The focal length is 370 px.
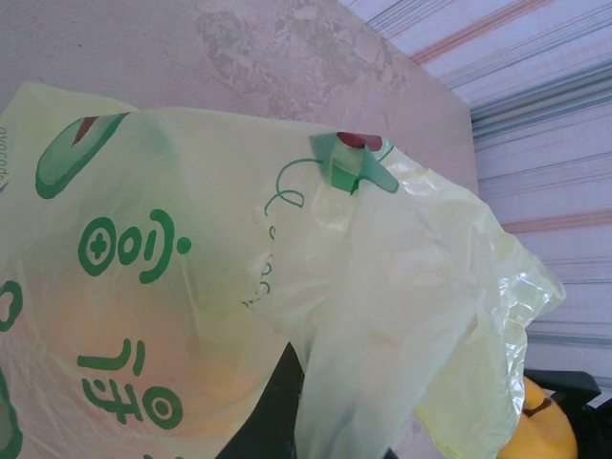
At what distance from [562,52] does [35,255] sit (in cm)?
79.4

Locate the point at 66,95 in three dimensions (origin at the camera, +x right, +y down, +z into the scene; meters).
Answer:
(-0.162, -0.091, 0.254)

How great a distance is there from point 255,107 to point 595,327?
714mm

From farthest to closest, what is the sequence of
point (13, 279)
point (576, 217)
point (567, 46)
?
point (576, 217) → point (567, 46) → point (13, 279)

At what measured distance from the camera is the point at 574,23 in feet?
1.849

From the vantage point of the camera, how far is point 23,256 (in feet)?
0.663

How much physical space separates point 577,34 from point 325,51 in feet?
1.419

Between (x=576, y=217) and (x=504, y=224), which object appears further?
(x=504, y=224)

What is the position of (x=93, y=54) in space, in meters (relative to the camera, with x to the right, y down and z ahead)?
(-0.154, -0.127, 0.271)

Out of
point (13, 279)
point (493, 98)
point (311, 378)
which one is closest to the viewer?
point (311, 378)

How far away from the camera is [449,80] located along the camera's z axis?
715 millimetres

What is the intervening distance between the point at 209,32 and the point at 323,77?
0.161 meters

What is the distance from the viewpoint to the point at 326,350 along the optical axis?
89 millimetres

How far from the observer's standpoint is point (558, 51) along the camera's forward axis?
62.6 centimetres

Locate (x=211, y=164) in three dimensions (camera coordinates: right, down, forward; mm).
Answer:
(-37, -25, 151)

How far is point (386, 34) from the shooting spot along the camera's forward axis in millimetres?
578

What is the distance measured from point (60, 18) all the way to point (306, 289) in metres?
0.278

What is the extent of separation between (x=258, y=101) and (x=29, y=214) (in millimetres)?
239

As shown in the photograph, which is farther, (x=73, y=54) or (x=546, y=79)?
(x=546, y=79)

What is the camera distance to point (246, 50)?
37.7 centimetres

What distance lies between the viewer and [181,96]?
12.53 inches

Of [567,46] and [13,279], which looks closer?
[13,279]

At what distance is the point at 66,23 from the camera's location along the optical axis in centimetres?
26.1
